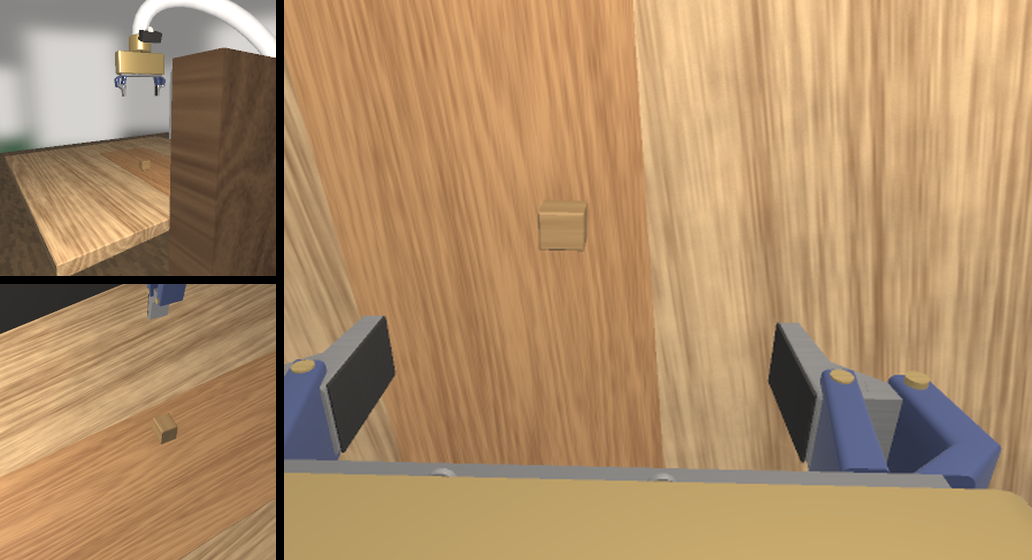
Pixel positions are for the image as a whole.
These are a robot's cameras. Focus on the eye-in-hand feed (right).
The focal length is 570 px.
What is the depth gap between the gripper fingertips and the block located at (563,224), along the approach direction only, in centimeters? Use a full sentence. In the pointing direction, the distance still to close between the jaws and the block located at (563,224) is 20.4 cm.
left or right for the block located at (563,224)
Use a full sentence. Relative to the gripper, the block located at (563,224) is on the left.
